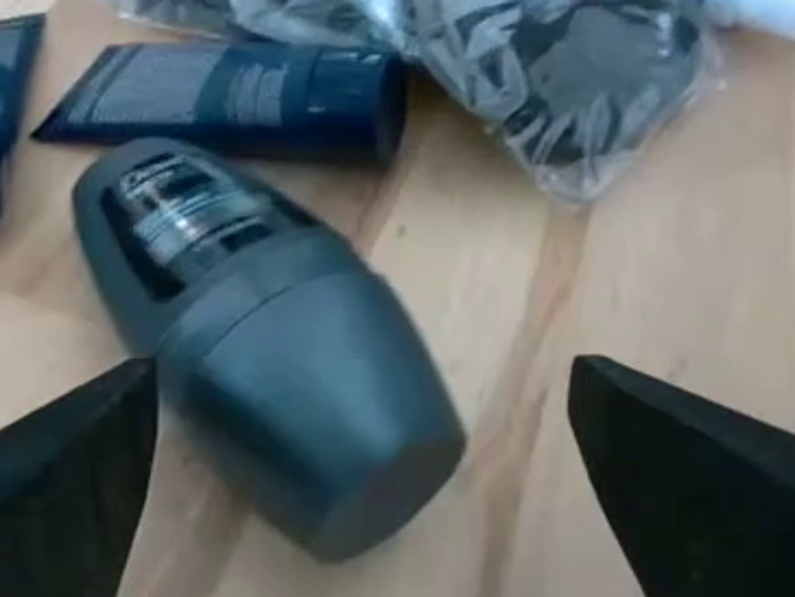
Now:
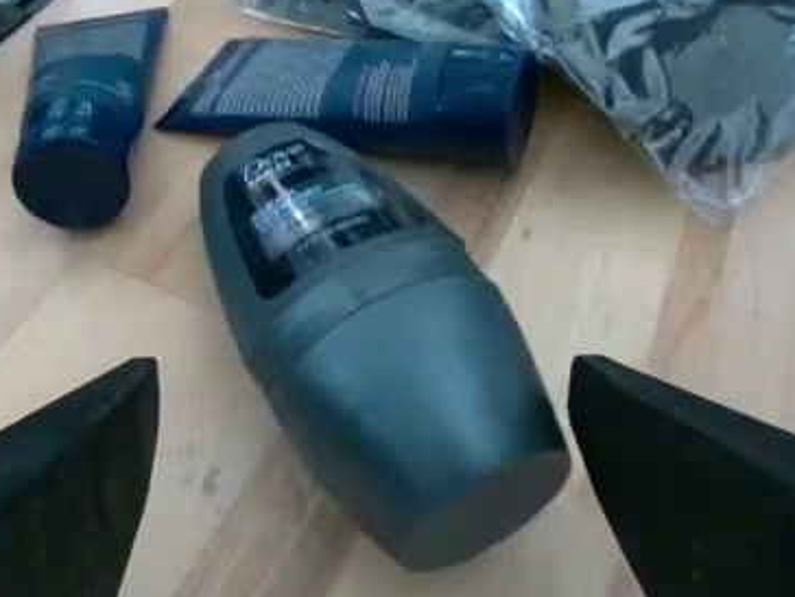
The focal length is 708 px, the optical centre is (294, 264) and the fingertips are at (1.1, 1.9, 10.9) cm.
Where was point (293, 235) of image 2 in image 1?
[181, 241]
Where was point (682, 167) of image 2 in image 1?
[542, 160]
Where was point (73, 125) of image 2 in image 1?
out of view
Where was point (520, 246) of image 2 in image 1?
[397, 242]
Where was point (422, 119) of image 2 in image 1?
[294, 121]
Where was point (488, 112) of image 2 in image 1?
[356, 113]
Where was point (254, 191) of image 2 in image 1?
[135, 201]
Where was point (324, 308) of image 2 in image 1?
[222, 308]
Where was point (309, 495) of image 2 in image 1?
[194, 498]
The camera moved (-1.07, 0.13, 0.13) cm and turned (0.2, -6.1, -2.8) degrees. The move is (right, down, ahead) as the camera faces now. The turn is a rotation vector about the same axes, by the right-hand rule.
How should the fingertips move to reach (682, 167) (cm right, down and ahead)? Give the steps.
Match in image 1: (542, 160)
Lens distortion: small
Corrected for the turn = (542, 160) rotated by (-0.2, 6.1, 2.8) degrees = (635, 173)
Parallax in x = 635 - 682 = -47 px
Pixels from centre = 635 - 294 = 341 px
Depth = (focal length * move right - pixels from centre * move ahead) / parallax = (708 * (-1.07) - 341 * 0.13) / (-47) = (-757.56 - 44.33) / (-47) = -801.89 / (-47) = 17.1 cm
Right of the camera = (x - centre x) * depth / focal length = (682 - 294) * 17.1 / 708 = 9.4 cm
Down from the camera = (y - centre y) * depth / focal length = (167 - 264) * 17.1 / 708 = -2.3 cm
Offset = (right, down, depth) - fingertips = (9.4, -2.3, 17.1) - (1.1, 1.9, 10.9) = (8.3, -4.2, 6.2) cm
Would the fingertips close on that exact spot? no
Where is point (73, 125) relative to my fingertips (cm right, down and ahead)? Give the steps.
Match in image 1: out of view, so can't triangulate
Depth: about 17.1 cm
Right of the camera = (x - centre x) * depth / focal length = (73 - 294) * 17.1 / 708 = -5.3 cm
Down from the camera = (y - centre y) * depth / focal length = (125 - 264) * 17.1 / 708 = -3.4 cm
Offset = (right, down, depth) - fingertips = (-5.3, -3.4, 17.1) - (1.1, 1.9, 10.9) = (-6.4, -5.3, 6.2) cm
Would the fingertips close on that exact spot? no
